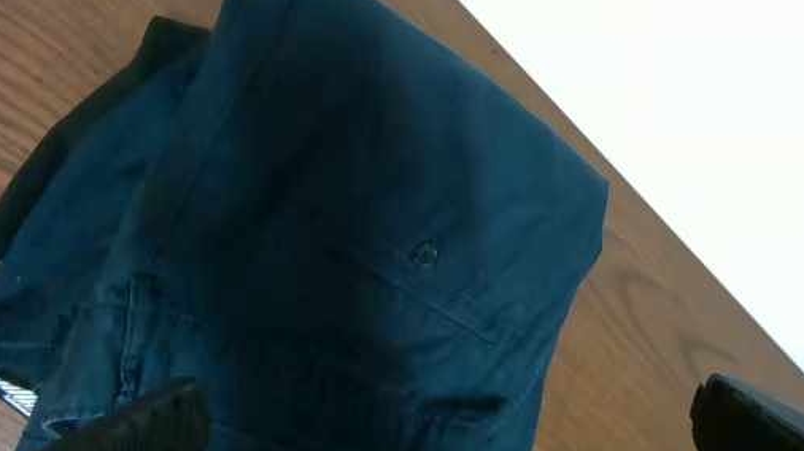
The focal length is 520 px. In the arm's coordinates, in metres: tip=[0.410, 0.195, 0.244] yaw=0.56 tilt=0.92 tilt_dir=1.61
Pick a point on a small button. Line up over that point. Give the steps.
Small button: at (426, 256)
Spot straight below the gripper: (235, 384)
Gap right in the image ~ 0.084 m
Gap up in the image ~ 0.068 m
Image right, in the arm's axes = (cos(yaw), sin(yaw)) = (cos(0.56), sin(0.56)) = (0.847, 0.531)
Image up, in the arm's axes = (-sin(yaw), cos(yaw)) = (-0.531, 0.847)
Move = gap right * image right + gap up * image up = 0.084 * (0.847, 0.531) + 0.068 * (-0.531, 0.847) = (0.035, 0.102) m
New position = tip + move = (0.410, 0.195) + (0.035, 0.102) = (0.445, 0.297) m
Length of the move = sqrt(0.035**2 + 0.102**2) = 0.108 m
Already lined up (within 0.02 m)? 0.108 >= 0.02, so no
